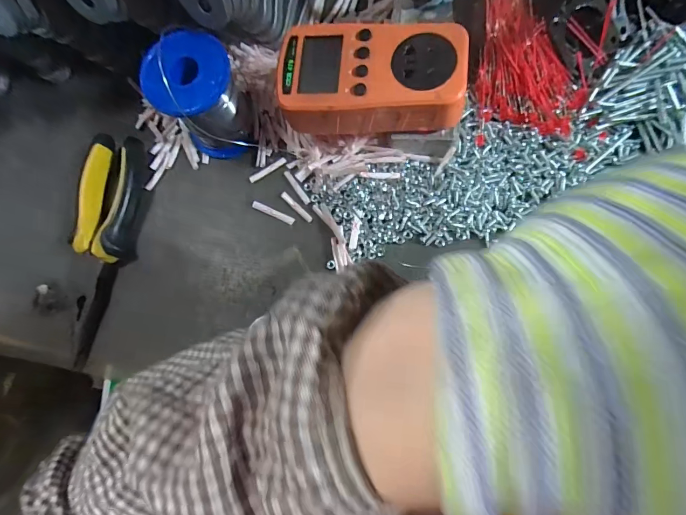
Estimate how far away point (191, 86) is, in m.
0.239
